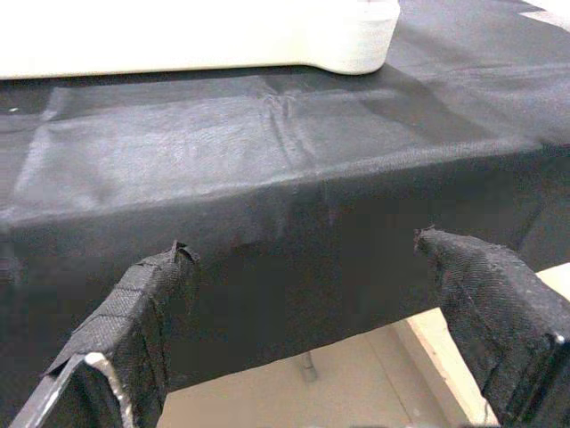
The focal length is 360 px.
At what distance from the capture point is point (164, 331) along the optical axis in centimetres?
7.9

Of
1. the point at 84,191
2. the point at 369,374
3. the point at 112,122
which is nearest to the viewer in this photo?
the point at 84,191

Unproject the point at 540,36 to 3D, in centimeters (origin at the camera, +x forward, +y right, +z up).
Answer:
(33.4, 23.4, 16.5)

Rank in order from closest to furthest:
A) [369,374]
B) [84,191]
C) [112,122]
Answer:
[84,191] < [112,122] < [369,374]

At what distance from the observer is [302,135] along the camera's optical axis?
200mm

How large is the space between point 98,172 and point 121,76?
102mm

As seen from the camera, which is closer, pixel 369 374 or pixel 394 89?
pixel 394 89

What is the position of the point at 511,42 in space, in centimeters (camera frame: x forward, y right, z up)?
(32.0, 20.0, 15.3)

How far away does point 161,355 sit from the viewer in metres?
0.078

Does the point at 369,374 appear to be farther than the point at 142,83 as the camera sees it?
Yes

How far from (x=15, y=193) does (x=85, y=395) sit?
0.433ft

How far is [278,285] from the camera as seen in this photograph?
19.2cm

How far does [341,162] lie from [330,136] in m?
0.024

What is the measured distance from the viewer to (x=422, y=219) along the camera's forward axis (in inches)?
7.76

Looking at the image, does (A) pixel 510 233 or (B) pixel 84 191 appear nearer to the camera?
(B) pixel 84 191

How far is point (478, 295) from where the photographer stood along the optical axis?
0.254 ft

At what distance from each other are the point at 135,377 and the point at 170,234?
0.325ft

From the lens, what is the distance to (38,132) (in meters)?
0.191

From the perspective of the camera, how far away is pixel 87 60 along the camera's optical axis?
0.221 meters

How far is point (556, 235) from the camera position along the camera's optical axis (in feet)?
0.768

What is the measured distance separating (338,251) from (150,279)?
0.127 metres

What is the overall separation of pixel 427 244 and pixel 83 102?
0.209 meters

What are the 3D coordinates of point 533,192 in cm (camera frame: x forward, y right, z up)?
(20.9, 14.2, 1.3)
